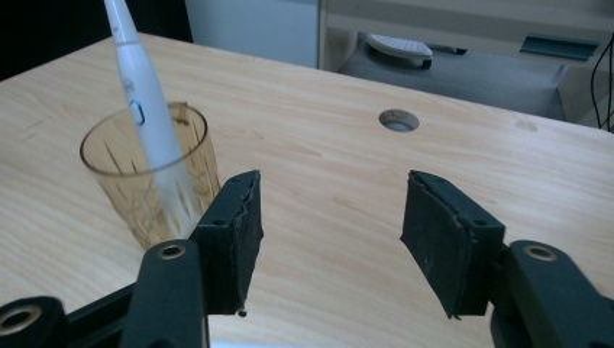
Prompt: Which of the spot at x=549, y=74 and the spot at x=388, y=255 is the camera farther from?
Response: The spot at x=549, y=74.

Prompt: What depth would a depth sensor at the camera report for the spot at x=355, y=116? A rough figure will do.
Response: 0.39m.

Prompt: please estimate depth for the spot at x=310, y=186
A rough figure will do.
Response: 0.31m.

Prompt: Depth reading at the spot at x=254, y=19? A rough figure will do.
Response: 1.41m.

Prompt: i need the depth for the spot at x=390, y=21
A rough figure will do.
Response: 1.25m.

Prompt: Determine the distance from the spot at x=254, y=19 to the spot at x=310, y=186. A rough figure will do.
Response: 1.34m.

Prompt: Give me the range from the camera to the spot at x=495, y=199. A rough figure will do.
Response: 0.30m.

